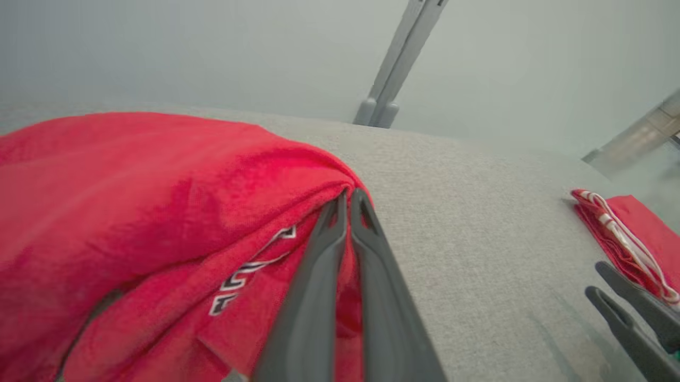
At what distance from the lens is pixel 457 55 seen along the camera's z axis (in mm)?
575

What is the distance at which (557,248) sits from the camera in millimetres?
278

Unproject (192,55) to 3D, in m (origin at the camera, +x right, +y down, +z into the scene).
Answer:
(-0.269, -0.233, 0.464)

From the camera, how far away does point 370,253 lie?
7.6 centimetres

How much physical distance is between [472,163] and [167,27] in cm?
52.9

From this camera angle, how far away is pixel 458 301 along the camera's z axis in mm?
200

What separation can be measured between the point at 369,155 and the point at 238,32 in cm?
36.1

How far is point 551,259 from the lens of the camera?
0.265 meters

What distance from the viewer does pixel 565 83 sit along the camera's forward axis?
2.225ft

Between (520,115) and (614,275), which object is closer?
(614,275)

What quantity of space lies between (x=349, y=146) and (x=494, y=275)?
7.33 inches

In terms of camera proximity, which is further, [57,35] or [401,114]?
[401,114]

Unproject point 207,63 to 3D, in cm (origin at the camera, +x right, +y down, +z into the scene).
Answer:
(-24.8, -22.5, 48.1)

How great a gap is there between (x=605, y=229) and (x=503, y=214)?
0.487ft

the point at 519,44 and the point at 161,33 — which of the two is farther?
the point at 519,44

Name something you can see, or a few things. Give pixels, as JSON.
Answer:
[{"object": "red garment", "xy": [160, 175]}]

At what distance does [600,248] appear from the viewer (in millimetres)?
304

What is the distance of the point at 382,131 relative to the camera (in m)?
0.331
